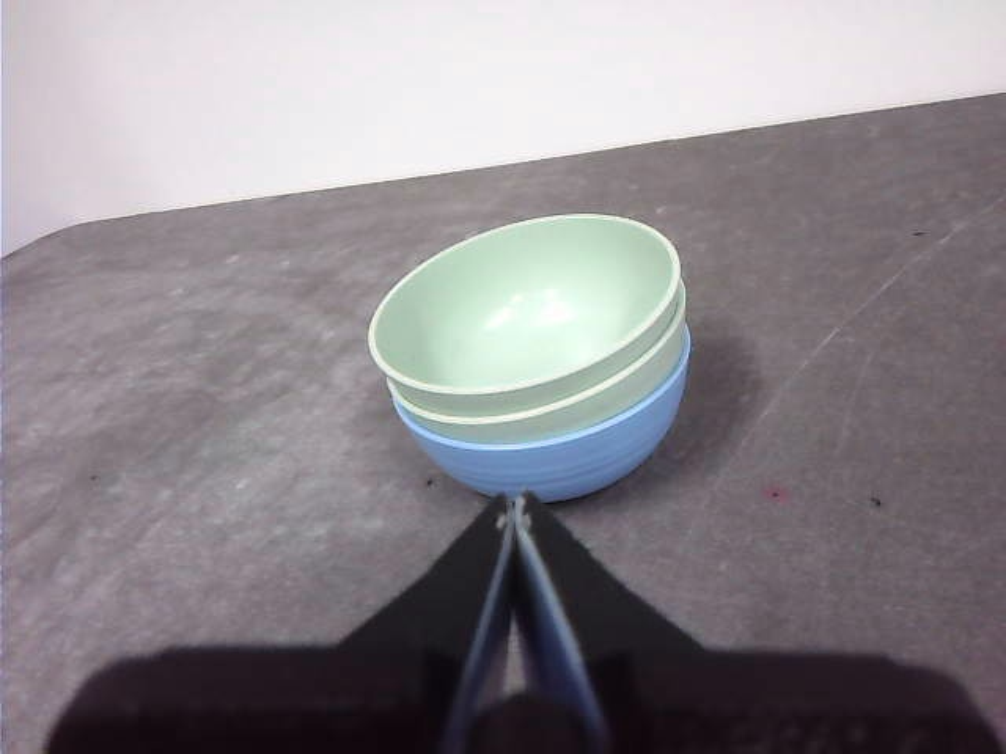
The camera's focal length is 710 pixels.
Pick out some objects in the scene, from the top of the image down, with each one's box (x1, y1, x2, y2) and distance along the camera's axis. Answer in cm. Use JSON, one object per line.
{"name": "light green bowl", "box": [368, 215, 681, 418], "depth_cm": 36.8}
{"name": "light green bowl", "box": [388, 283, 687, 445], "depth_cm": 26.7}
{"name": "blue bowl", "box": [395, 327, 690, 501], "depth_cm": 27.6}

